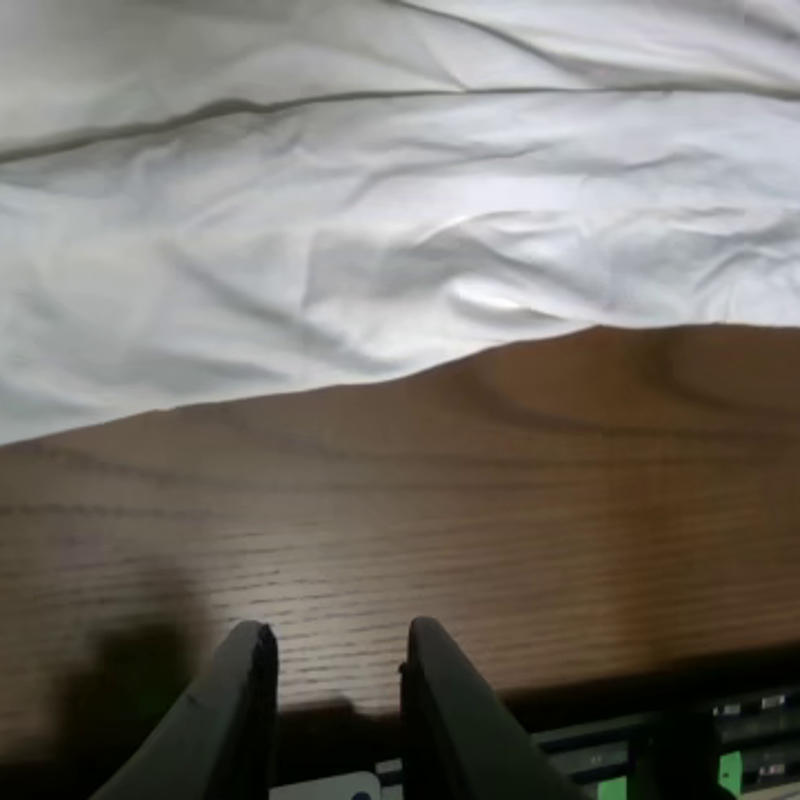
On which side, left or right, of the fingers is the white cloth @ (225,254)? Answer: left
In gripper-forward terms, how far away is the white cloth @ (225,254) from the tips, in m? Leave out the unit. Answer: 0.202
